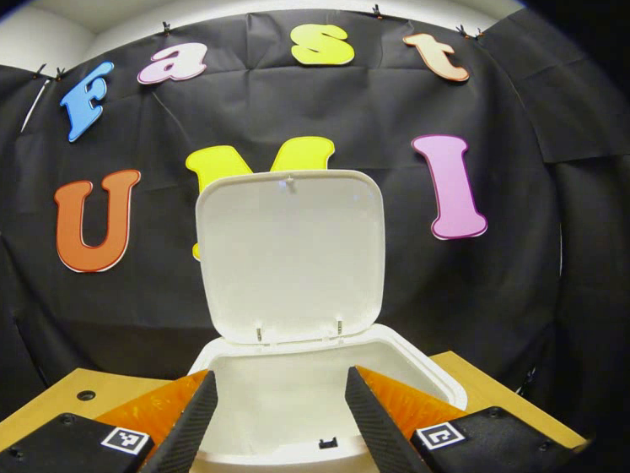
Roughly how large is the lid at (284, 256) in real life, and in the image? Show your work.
Actual span: about 17.5 cm
Edge pixels: (200, 262), (384, 249)
Span in pixels = sqrt((384 - 200)^2 + (262 - 249)^2) = 184 px
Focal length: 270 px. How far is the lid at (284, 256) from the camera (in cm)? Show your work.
Depth = focal length * actual span / span in pixels = 270 * 17.5 / 184 = 25.7 cm
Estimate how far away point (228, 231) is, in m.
0.238
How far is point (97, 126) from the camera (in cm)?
53.3
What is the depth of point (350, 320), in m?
0.260
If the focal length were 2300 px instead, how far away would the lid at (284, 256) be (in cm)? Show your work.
Depth = focal length * actual span / span in pixels = 2300 * 17.5 / 184 = 218.8 cm
